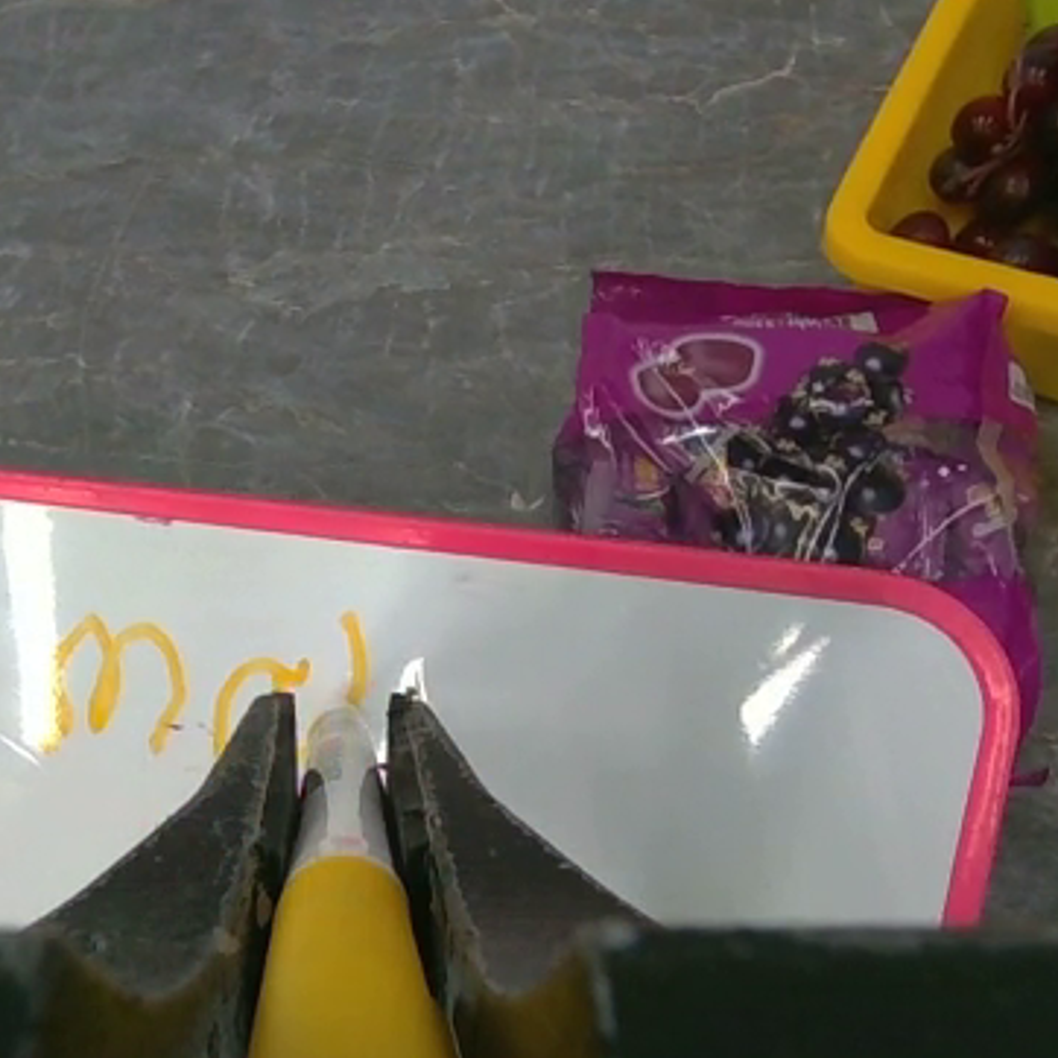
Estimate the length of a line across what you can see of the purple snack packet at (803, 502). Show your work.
True size ≈ 13.0 cm
Endpoints: (557, 489), (1030, 515)
Size in pixels = √((1030 − 557)² + (515 − 489)²) = 474 px
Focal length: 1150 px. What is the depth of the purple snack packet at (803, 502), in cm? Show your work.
Distance = focal length × true size ÷ size in pixels = 1150 × 13.0 ÷ 474 = 31.5 cm
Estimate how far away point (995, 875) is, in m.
0.328
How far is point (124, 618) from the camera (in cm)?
22.4
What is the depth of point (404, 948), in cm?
8.6
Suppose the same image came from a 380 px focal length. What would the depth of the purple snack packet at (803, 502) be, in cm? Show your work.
Distance = focal length × true size ÷ size in pixels = 380 × 13.0 ÷ 474 = 10.4 cm
